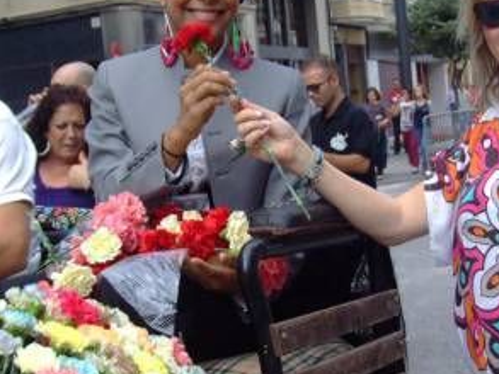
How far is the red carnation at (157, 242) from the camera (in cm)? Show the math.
Opposite edges: (139, 241), (174, 239)
Actual size ~ 7.3 cm
Size in the image = sqrt((174 - 139)**2 + (241 - 239)**2) = 35 px
Focal length ~ 1180 px
Depth = focal length * actual size / size in the image = 1180 * 7.3 / 35 = 246.1 cm
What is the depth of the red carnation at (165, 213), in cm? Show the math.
Opposite edges: (149, 224), (182, 208)
Actual size ~ 8.2 cm
Size in the image = sqrt((182 - 149)**2 + (224 - 208)**2) = 37 px
Depth = focal length * actual size / size in the image = 1180 * 8.2 / 37 = 261.5 cm
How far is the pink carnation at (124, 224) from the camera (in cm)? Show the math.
Opposite edges: (98, 203), (142, 232)
Actual size ~ 11.3 cm
Size in the image = sqrt((142 - 98)**2 + (232 - 203)**2) = 53 px
Depth = focal length * actual size / size in the image = 1180 * 11.3 / 53 = 251.6 cm
